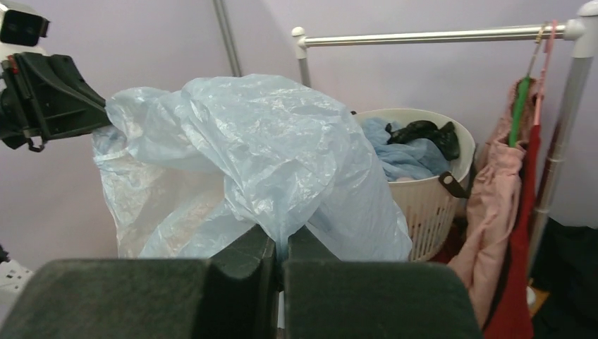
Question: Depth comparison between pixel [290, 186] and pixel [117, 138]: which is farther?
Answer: pixel [117, 138]

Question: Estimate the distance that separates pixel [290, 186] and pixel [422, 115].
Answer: 0.780 m

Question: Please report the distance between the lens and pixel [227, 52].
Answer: 1.083 m

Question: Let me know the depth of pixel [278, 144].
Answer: 0.106 m

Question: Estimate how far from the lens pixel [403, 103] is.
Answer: 0.813 m

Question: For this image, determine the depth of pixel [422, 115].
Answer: 0.787 m

